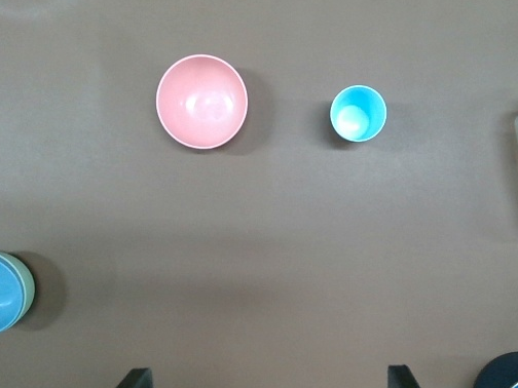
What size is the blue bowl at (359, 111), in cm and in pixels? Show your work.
Physical span ≈ 8.3 cm
Edge pixels: (358, 85), (358, 141)
Span in the image = 141 - 85 = 56 px
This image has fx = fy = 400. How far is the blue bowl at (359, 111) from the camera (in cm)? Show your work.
Distance = focal length * physical span / span in the image = 400 * 8.3 / 56 = 59.3 cm
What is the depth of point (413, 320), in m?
0.66
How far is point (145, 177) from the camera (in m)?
0.65
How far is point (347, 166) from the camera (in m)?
0.64
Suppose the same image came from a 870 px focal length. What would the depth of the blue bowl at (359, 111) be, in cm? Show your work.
Distance = focal length * physical span / span in the image = 870 * 8.3 / 56 = 128.9 cm
